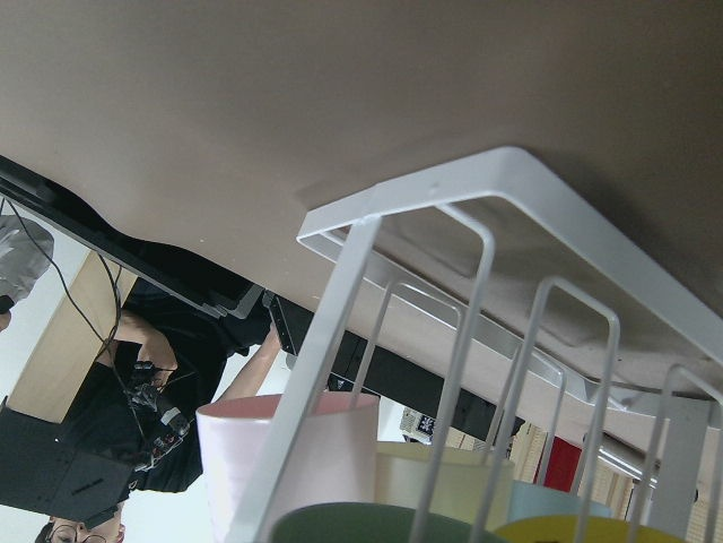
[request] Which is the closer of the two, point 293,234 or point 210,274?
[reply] point 293,234
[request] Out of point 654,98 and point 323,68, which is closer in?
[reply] point 654,98
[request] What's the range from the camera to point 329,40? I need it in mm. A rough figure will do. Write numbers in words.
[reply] one hundred twenty-three millimetres
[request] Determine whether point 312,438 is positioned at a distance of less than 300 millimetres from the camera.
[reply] yes
